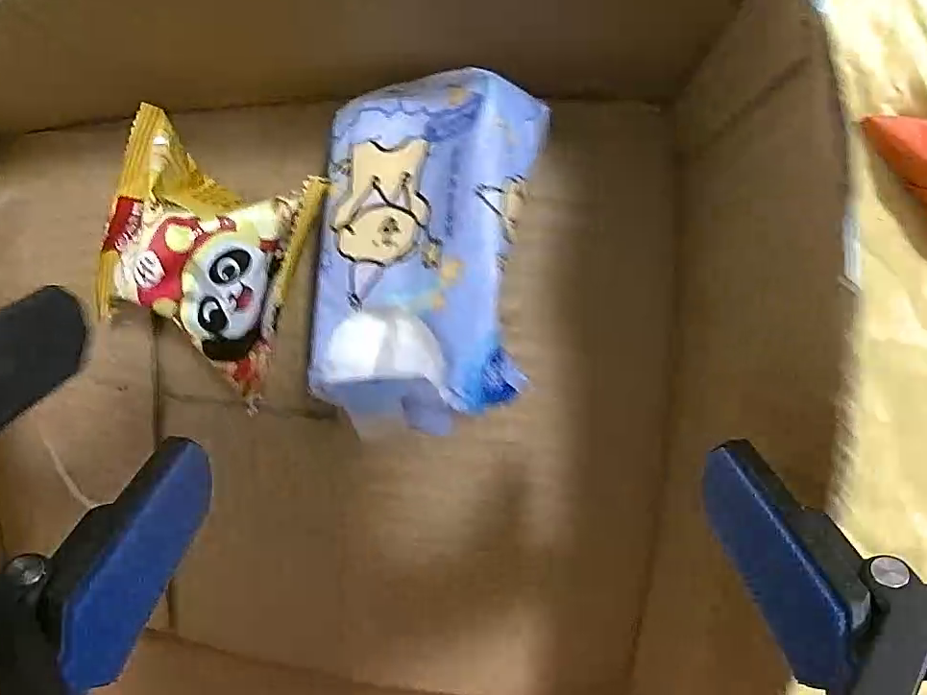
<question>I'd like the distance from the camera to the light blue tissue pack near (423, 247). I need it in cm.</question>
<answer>In camera coordinates, the light blue tissue pack near (423, 247) has a depth of 15.7 cm.</answer>
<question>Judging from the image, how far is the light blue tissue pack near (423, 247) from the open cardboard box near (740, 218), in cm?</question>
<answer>The light blue tissue pack near (423, 247) and the open cardboard box near (740, 218) are 8.4 cm apart.</answer>
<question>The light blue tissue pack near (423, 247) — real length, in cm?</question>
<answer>The overall length of the light blue tissue pack near (423, 247) works out to 10.0 cm.</answer>
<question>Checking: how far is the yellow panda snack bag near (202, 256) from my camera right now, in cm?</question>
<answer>Along the camera's viewing axis, the yellow panda snack bag near (202, 256) is 16.6 cm out.</answer>
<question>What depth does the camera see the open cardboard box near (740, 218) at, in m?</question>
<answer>The open cardboard box near (740, 218) lies at roughly 0.140 m from the camera.</answer>
